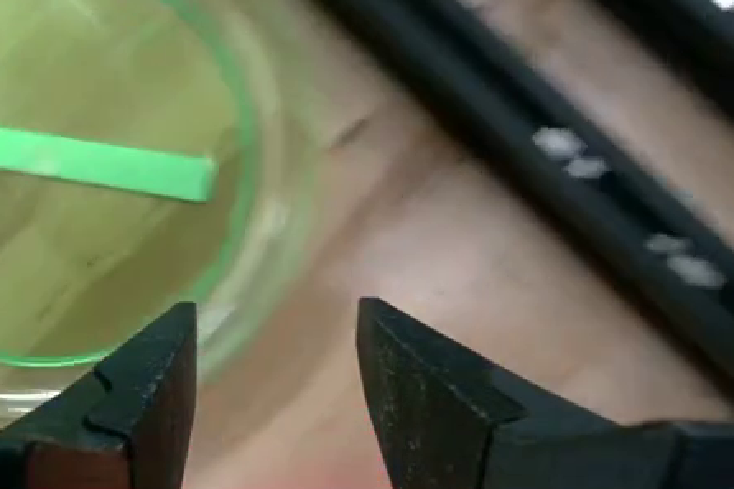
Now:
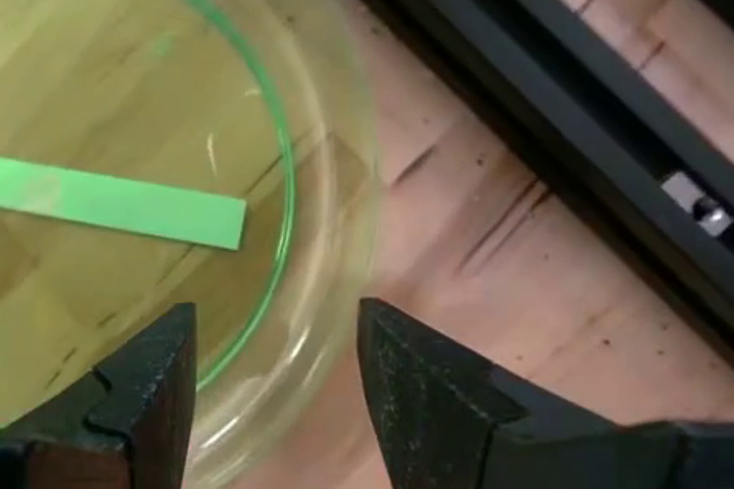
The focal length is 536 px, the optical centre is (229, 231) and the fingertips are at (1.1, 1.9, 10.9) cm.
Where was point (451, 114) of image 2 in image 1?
[381, 92]
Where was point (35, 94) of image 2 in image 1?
[37, 70]
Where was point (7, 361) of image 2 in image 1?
[9, 295]
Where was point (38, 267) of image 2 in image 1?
[33, 218]
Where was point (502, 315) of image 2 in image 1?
[429, 257]
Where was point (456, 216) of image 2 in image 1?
[385, 175]
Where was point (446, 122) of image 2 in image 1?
[377, 98]
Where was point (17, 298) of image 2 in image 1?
[16, 244]
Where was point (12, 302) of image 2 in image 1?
[12, 247]
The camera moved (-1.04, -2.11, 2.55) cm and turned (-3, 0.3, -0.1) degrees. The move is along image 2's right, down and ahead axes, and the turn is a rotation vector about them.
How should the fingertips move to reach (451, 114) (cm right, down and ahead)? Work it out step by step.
Match in image 1: (381, 92)
Lens distortion: small
Corrected for the turn = (381, 92) rotated by (3, -0.3, 0.1) degrees = (381, 62)
Parallax in x = 381 - 451 = -70 px
Pixels from centre = 381 - 229 = 152 px
Depth = (focal length · move right - pixels from centre · move ahead) / parallax = (536 · (-1.04) - 152 · 2.55) / (-70) = (-557.44 - 387.6) / (-70) = -945.04 / (-70) = 13.5 cm
Right of the camera = (x - centre x) · depth / focal length = (451 - 229) · 13.5 / 536 = 5.6 cm
Down from the camera = (y - centre y) · depth / focal length = (114 - 231) · 13.5 / 536 = -2.9 cm
From the fingertips = (right, down, depth) - fingertips = (5.6, -2.9, 13.5) - (1.1, 1.9, 10.9) = (4.5, -4.8, 2.6) cm
Would closing now pinch that exact spot? no
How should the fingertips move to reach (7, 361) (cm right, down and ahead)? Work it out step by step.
Match in image 1: (9, 295)
Lens distortion: small
Corrected for the turn = (9, 295) rotated by (3, -0.3, 0.1) degrees = (7, 266)
Parallax in y = 266 - 361 = -95 px
Pixels from centre = 266 - 231 = 35 px
Depth = (focal length · move down - pixels from centre · move ahead) / parallax = (536 · (-2.11) - 35 · 2.55) / (-95) = (-1130.96 - 89.25) / (-95) = -1220.21 / (-95) = 12.8 cm
Right of the camera = (x - centre x) · depth / focal length = (7 - 229) · 12.8 / 536 = -5.3 cm
Down from the camera = (y - centre y) · depth / focal length = (361 - 231) · 12.8 / 536 = 3.1 cm
From the fingertips = (right, down, depth) - fingertips = (-5.3, 3.1, 12.8) - (1.1, 1.9, 10.9) = (-6.4, 1.2, 1.9) cm
Would closing now pinch that exact spot? no
